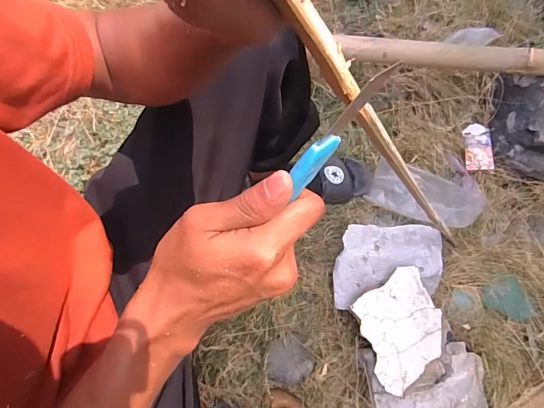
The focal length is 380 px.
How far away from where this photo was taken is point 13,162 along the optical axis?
0.918ft

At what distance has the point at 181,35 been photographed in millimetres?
217

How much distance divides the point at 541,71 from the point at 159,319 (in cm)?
78.9

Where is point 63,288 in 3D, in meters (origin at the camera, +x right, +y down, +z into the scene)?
(-0.186, 0.076, 0.346)

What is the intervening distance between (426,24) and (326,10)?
0.24 meters

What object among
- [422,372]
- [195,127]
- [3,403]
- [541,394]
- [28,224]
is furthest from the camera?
[541,394]

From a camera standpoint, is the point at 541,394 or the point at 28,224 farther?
the point at 541,394

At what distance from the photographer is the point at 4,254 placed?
0.27 meters

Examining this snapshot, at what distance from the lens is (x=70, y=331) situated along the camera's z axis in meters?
0.36

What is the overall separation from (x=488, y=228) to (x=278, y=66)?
60.2cm

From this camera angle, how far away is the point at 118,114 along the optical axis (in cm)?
85.4

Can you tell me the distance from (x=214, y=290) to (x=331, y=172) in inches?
23.29

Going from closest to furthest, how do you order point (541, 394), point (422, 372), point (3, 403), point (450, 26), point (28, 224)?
1. point (3, 403)
2. point (28, 224)
3. point (422, 372)
4. point (541, 394)
5. point (450, 26)

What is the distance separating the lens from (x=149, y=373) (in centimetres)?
24.8

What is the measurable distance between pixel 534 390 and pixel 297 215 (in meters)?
0.70

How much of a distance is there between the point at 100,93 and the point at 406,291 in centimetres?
53.1

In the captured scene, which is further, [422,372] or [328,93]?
[328,93]

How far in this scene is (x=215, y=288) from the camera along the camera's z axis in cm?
22.0

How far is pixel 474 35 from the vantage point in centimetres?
78.5

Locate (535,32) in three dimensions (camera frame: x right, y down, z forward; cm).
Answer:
(56.1, -36.4, 77.5)

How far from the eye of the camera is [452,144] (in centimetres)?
78.3

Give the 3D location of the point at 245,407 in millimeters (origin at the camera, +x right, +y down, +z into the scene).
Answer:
(-44, 347, 649)

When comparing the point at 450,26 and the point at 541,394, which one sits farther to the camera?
the point at 450,26
